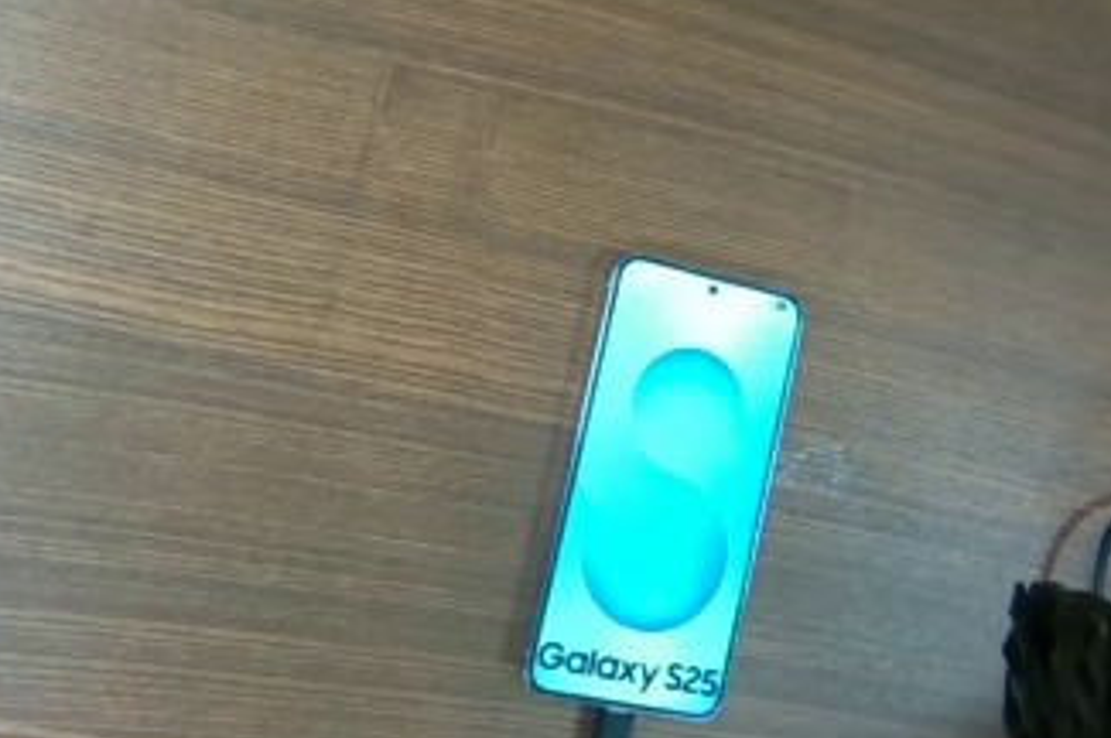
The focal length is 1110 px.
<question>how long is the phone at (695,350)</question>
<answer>146 mm</answer>
